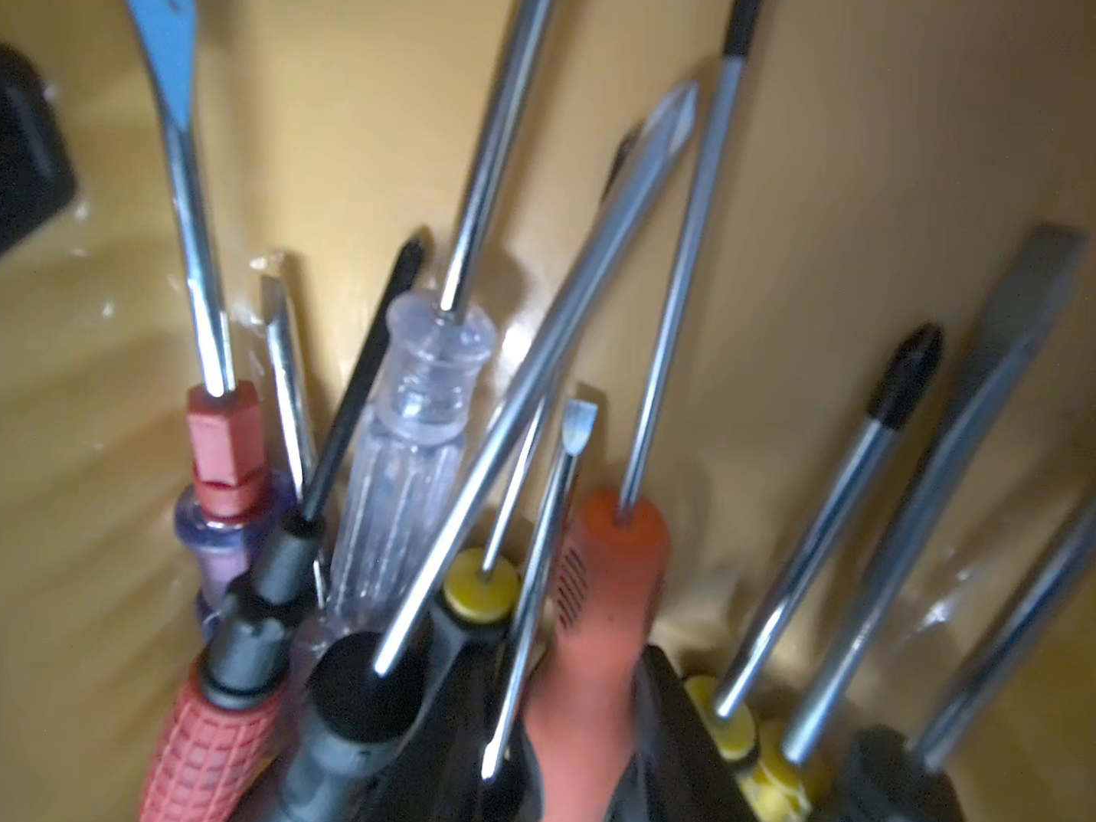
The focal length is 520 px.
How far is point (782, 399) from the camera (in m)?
0.075
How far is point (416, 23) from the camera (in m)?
0.068
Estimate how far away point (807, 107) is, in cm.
6.1
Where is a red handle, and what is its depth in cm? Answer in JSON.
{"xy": [210, 750], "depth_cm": 9.0}
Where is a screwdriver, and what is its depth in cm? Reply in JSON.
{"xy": [889, 817], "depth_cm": 8.1}
